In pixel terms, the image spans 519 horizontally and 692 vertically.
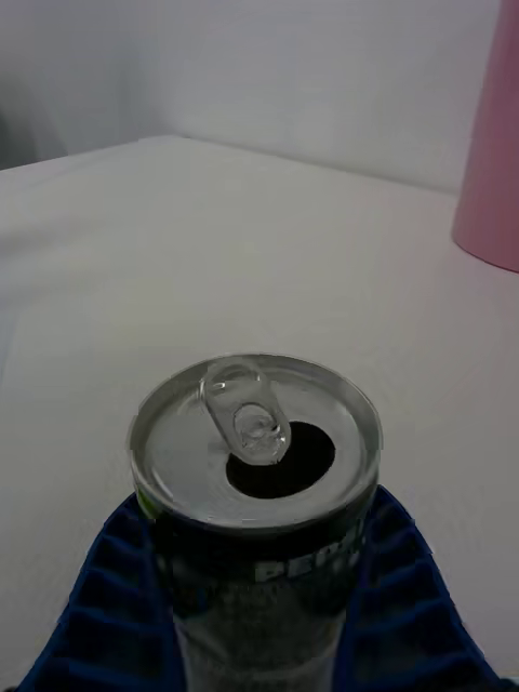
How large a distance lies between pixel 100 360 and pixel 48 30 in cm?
106.5

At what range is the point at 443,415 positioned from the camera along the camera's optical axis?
0.226m

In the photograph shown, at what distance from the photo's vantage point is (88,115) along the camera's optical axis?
1.008 metres

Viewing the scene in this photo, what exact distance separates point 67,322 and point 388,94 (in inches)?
17.85

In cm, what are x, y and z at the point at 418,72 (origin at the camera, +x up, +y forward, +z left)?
(30.9, 46.9, -18.3)

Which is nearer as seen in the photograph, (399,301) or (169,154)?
(399,301)

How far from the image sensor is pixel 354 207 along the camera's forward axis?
48.0 centimetres

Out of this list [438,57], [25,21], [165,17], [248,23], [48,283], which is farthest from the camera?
[25,21]

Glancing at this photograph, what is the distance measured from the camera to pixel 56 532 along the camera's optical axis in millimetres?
183

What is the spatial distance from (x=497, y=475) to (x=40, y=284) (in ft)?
1.201

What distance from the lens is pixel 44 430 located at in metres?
0.231

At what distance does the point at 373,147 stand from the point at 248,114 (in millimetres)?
231

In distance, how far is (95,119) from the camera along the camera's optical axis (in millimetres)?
992

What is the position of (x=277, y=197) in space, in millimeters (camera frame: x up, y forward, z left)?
(186, 520, -27)

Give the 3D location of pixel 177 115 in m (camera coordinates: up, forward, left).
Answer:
(0.435, 0.782, 0.143)

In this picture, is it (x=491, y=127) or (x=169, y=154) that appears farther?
(x=169, y=154)

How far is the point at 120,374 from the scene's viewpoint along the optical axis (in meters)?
0.266

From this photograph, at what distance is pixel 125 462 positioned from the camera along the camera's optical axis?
21.2 centimetres

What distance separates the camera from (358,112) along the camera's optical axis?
54.0cm

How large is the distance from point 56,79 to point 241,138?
657mm

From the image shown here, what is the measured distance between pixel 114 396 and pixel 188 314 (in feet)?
0.305

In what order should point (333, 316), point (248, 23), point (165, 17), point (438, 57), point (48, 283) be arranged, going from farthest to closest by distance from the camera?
point (165, 17), point (248, 23), point (438, 57), point (48, 283), point (333, 316)
